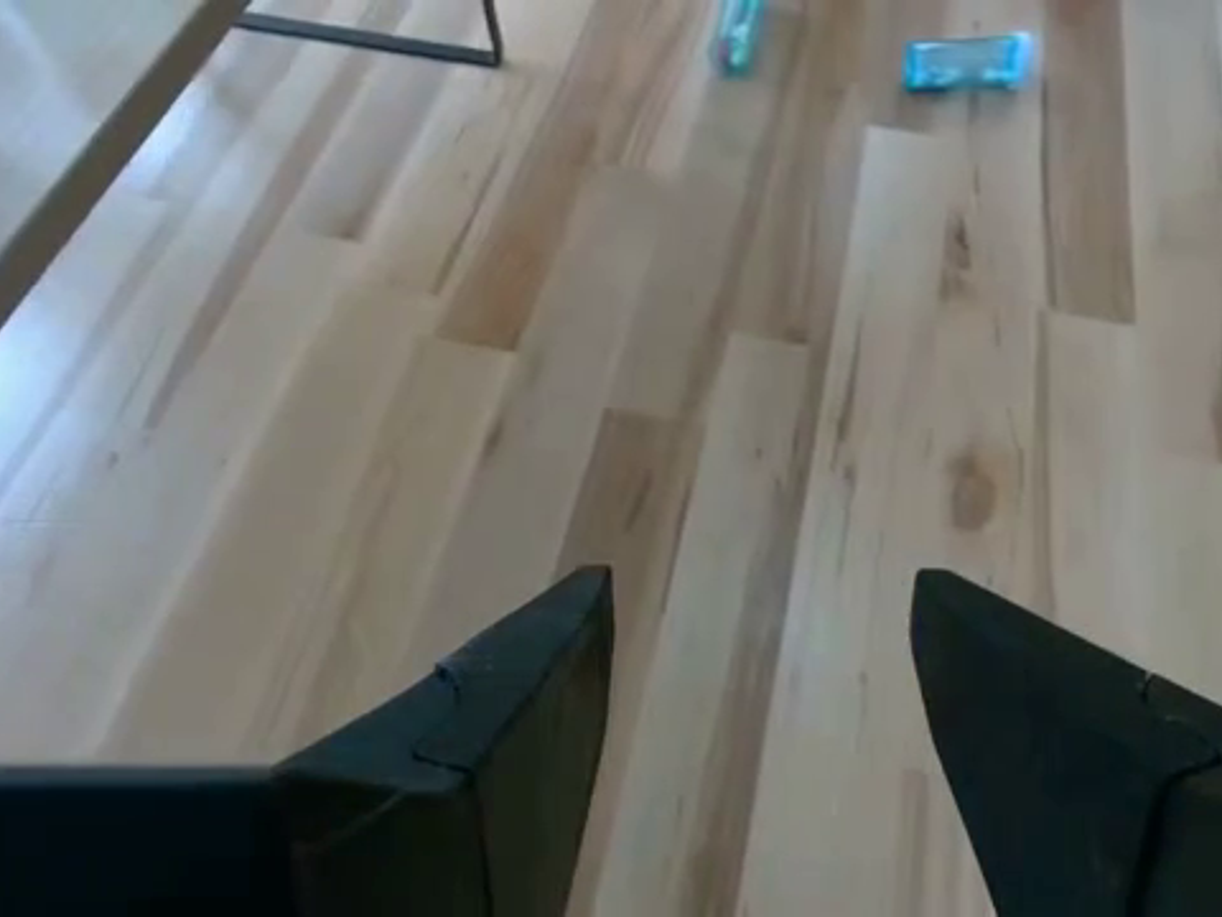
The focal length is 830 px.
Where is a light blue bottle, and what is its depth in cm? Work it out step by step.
Pixel: (961, 62)
Edges: (905, 62), (1032, 62)
Size in pixels = 1032 - 905 = 127 px
True size ≈ 6.5 cm
Distance = focal length * true size / size in pixels = 830 * 6.5 / 127 = 42.5 cm
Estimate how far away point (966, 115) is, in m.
0.42
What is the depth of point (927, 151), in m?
0.41
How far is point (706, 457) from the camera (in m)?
0.33
